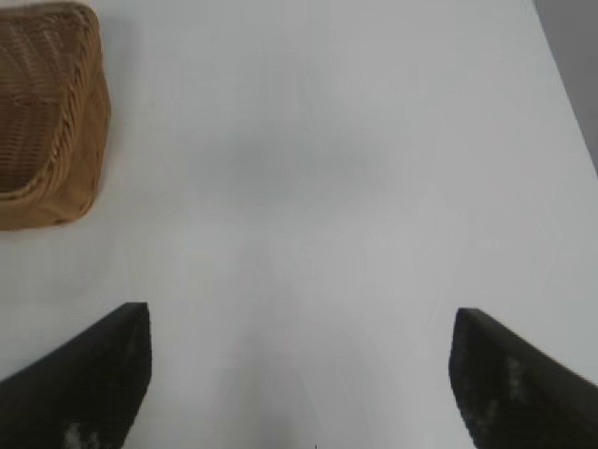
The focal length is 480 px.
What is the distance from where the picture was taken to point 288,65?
1.403 feet

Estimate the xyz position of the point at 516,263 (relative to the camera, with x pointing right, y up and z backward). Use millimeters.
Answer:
(156, -34, -347)

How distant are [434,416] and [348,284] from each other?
0.101 meters

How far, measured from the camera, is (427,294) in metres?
0.340

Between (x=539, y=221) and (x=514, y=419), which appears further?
(x=539, y=221)

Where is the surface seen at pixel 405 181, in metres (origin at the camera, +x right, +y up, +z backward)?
(0.084, 0.027, -0.378)

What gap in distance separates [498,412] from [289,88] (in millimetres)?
359

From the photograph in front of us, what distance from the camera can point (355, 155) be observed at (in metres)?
0.390

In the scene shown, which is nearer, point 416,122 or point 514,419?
point 514,419

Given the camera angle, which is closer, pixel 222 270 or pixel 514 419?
pixel 514 419

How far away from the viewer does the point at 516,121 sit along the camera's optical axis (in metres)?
0.400

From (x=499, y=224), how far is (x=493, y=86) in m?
0.132

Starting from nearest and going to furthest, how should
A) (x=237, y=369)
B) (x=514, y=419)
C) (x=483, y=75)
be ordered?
(x=514, y=419) < (x=237, y=369) < (x=483, y=75)

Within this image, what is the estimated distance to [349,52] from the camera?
43.3 cm

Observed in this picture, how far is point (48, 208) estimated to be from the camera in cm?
31.2

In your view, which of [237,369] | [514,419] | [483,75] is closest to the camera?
[514,419]

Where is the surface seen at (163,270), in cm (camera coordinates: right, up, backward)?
(-10.1, -4.0, -35.2)

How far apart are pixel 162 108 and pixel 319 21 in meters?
0.168

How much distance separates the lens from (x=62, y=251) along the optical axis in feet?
1.177

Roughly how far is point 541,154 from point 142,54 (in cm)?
35.6

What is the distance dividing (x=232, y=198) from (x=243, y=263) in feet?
0.182

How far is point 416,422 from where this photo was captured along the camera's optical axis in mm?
303

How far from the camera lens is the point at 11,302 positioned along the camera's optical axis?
341 millimetres
